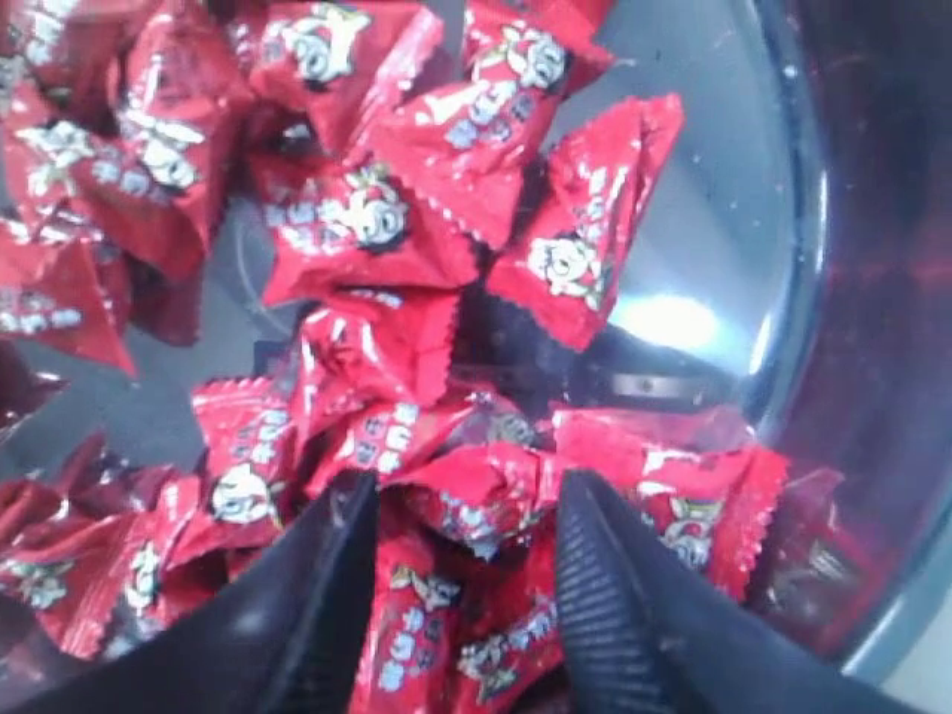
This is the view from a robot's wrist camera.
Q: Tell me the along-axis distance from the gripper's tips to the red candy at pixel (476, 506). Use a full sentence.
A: Along where the gripper points, the separation between its tips and the red candy at pixel (476, 506) is 8 millimeters.
